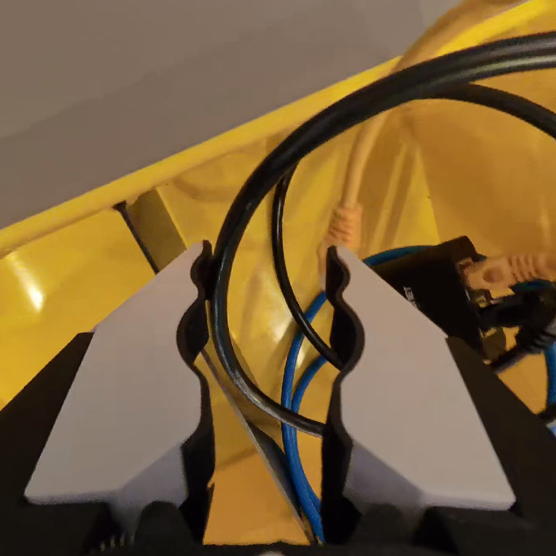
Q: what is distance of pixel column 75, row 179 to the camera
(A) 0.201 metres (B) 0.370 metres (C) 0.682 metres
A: A
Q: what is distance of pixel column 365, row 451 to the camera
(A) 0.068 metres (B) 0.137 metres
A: A
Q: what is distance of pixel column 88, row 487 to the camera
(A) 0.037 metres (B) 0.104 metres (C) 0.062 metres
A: C
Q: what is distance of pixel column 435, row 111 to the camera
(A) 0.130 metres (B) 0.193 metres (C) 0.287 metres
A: B
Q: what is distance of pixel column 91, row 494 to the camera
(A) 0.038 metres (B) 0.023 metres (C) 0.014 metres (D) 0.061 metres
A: D
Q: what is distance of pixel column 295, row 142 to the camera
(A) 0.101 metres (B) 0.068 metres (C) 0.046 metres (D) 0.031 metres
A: A
